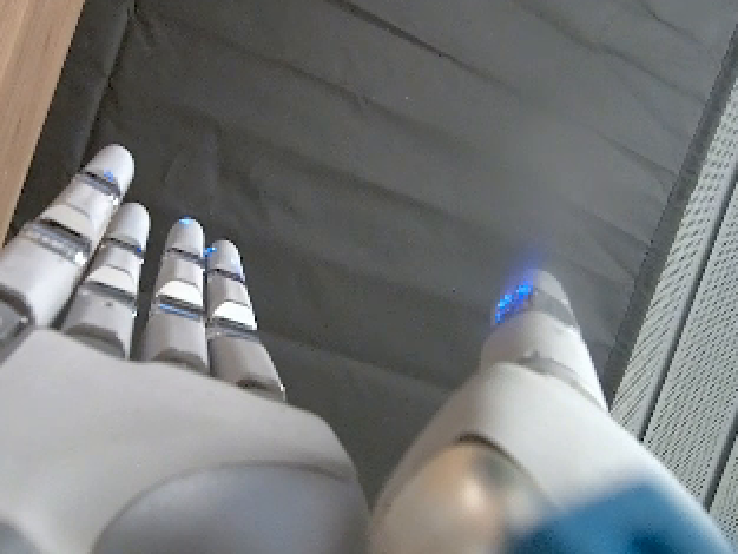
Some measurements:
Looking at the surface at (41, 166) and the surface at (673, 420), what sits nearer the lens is the surface at (41, 166).
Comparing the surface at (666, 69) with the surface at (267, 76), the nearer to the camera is the surface at (267, 76).
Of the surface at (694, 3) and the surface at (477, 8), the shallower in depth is the surface at (477, 8).
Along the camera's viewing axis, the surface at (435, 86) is 67 centimeters out.
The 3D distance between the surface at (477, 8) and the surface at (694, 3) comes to 32 centimeters.
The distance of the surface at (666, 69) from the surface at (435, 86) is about 34 centimeters.
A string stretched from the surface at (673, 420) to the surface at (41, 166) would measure 157 centimeters.
